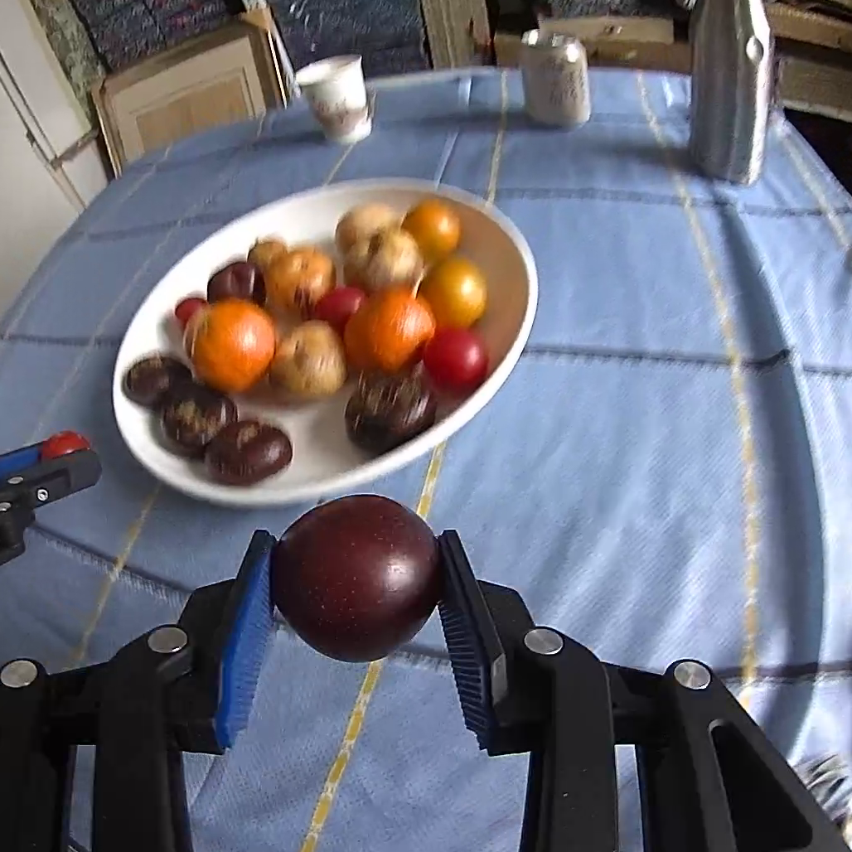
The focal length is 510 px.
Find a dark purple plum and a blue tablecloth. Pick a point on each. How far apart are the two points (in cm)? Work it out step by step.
Dark purple plum: at (355, 577), depth ~ 10.5 cm
Blue tablecloth: at (727, 432), depth ~ 20.4 cm
Offset in the image plane ~ 18.4 cm
Depth offset = 20.4 - 10.5 = 9.9 cm
Distance = sqrt(offset in the image plane**2 + depth offset**2) = sqrt(18.4**2 + 9.9**2) = 20.9 cm
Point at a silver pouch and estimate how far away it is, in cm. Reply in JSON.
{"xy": [731, 67], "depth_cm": 23.4}
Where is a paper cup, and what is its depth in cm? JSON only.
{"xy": [337, 96], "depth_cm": 44.6}
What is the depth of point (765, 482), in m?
0.182
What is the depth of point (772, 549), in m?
0.164
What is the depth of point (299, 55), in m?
1.153
